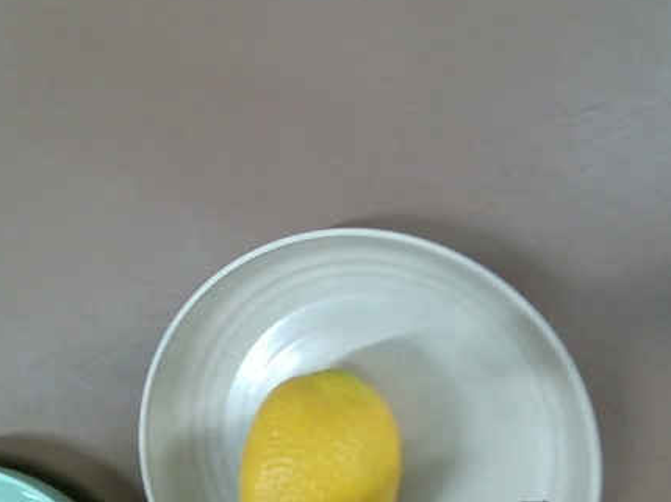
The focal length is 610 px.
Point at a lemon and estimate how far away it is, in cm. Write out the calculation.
Position in the image: (322, 446)
Endpoints: (243, 453), (396, 491)
Apparent size = √((396 - 243)² + (491 - 453)²) = 158 px
Actual size ≈ 6.0 cm
Depth = focal length · actual size / apparent size = 610 · 6.0 / 158 = 23.2 cm
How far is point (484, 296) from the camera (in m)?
0.242
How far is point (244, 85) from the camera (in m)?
0.270
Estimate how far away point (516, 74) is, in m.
0.248
